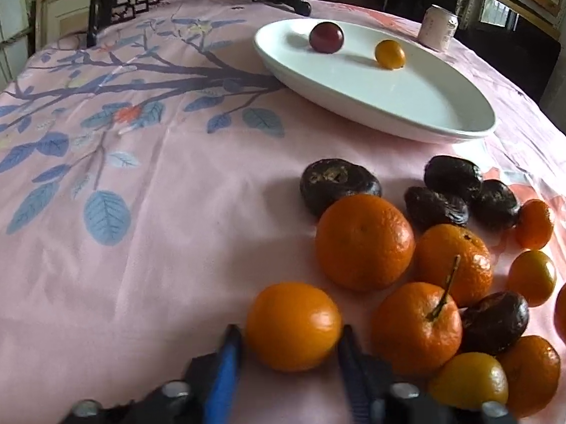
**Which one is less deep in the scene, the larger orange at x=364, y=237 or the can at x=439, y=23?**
larger orange

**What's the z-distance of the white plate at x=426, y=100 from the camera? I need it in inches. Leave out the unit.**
10.7

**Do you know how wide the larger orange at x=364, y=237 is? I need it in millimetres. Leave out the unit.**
44

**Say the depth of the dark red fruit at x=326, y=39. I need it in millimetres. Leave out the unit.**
279

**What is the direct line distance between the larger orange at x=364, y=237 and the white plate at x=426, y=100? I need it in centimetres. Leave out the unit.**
24.3

